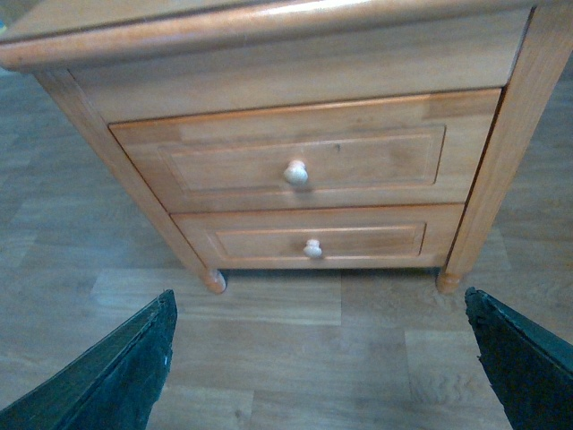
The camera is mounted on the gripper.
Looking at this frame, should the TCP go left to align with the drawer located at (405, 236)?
no

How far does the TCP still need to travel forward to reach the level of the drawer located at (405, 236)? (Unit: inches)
about 12.7 inches

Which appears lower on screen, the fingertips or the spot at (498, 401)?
the spot at (498, 401)

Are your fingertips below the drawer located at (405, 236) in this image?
yes

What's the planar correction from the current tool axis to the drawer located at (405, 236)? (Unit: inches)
5.8 inches right; 7.4 inches down

